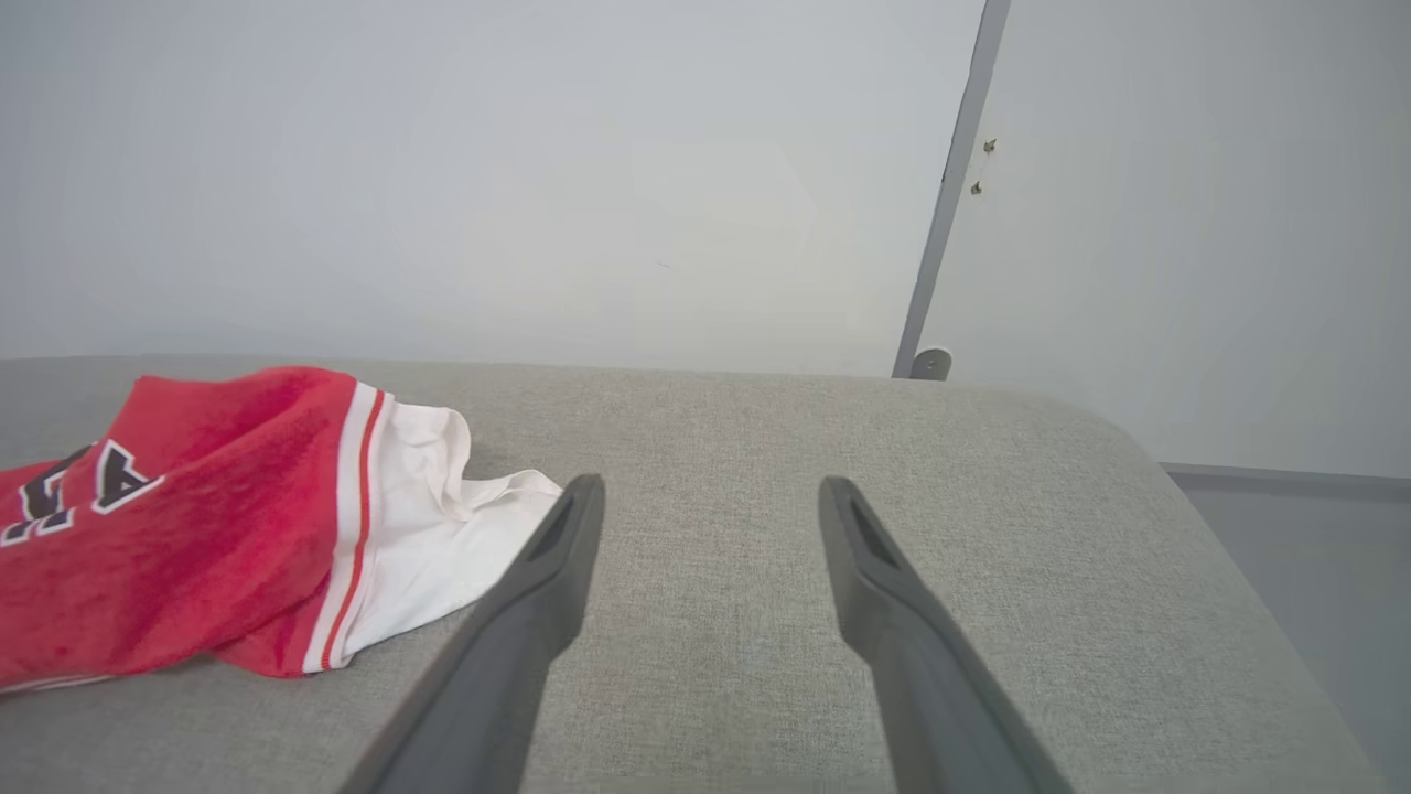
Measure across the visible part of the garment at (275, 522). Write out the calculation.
True span ≈ 13.3 cm
Edge pixels: (268, 369), (284, 677)
Apparent span = sqrt((284 - 268)^2 + (677 - 369)^2) = 308 px
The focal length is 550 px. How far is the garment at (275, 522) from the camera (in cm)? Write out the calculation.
Depth = focal length * true span / apparent span = 550 * 13.3 / 308 = 23.8 cm
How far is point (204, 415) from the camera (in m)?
0.23
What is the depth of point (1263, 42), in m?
0.44
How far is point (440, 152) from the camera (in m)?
0.48
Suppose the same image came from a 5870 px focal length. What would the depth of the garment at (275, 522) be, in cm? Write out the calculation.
Depth = focal length * true span / apparent span = 5870 * 13.3 / 308 = 253.5 cm
